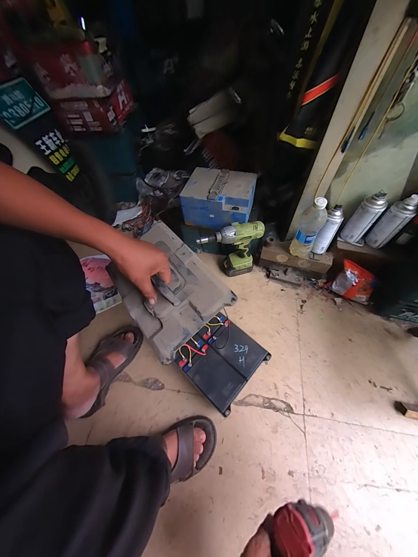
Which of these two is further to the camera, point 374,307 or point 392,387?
point 374,307

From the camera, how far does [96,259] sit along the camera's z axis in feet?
2.804

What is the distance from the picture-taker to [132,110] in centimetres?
87.9

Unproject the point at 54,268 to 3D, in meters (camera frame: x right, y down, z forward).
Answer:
(-0.280, -0.019, 0.355)

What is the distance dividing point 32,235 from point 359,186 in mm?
798

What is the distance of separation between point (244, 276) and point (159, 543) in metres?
0.764

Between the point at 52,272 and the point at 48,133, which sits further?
the point at 48,133

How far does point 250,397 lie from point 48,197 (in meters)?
0.666

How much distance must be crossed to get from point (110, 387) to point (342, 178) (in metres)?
0.945

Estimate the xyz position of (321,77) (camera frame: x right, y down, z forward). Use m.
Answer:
(0.245, -0.438, 0.427)

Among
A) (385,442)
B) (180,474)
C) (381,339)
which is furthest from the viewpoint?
(381,339)

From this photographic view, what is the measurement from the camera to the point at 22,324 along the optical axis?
34.3cm

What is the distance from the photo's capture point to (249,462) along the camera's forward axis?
50.8cm

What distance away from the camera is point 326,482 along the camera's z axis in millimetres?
480

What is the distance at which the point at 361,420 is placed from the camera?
54.0 cm

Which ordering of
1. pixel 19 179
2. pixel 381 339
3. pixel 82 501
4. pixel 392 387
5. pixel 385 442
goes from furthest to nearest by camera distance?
pixel 381 339 → pixel 392 387 → pixel 385 442 → pixel 19 179 → pixel 82 501

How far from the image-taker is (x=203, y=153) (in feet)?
2.913

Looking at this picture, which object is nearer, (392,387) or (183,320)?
(183,320)

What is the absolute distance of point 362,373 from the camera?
23.66 inches

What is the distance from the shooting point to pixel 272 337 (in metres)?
0.671

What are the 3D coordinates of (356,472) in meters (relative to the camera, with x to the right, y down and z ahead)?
(0.367, 0.483, 0.486)

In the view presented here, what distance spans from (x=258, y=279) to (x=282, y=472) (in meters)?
0.574

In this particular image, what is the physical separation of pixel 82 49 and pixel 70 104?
164 millimetres
